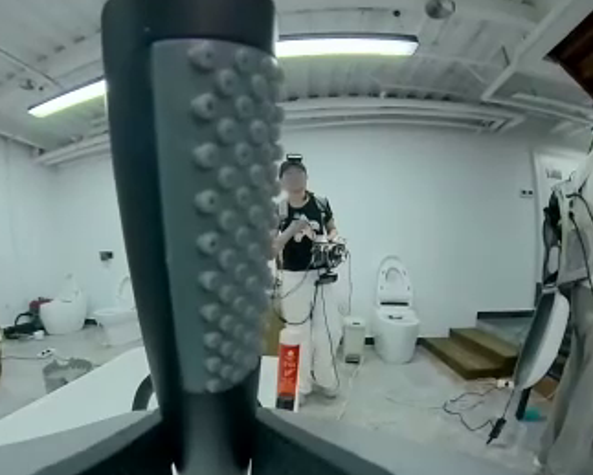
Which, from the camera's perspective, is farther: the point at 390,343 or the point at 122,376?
the point at 390,343

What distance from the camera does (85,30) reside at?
6.842 ft

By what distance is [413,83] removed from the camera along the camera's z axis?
12.999 ft

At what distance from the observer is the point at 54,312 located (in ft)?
10.31

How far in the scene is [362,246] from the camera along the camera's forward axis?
13.651 ft

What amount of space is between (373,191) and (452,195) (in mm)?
1244

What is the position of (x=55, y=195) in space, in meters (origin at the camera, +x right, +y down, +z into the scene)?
(-4.646, -0.999, 4.140)

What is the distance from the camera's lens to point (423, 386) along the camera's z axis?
271.2cm

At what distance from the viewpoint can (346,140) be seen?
14.091ft

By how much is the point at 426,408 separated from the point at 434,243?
2.51 meters

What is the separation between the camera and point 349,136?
429.9cm

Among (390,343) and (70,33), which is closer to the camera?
(70,33)

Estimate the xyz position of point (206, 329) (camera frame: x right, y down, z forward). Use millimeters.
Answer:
(-24, 25, 71)

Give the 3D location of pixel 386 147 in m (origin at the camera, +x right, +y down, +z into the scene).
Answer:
(1.382, -1.341, 4.297)

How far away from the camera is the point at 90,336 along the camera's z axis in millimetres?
3349

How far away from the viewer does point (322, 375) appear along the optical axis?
2.41 meters

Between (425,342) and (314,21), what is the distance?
4261 millimetres

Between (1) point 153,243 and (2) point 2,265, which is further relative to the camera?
(2) point 2,265

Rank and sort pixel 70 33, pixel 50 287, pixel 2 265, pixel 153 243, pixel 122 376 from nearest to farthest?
pixel 153 243
pixel 122 376
pixel 70 33
pixel 2 265
pixel 50 287

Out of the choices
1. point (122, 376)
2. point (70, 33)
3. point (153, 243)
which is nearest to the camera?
point (153, 243)

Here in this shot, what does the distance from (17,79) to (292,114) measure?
12.395 ft

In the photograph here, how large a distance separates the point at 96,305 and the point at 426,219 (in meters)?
5.67
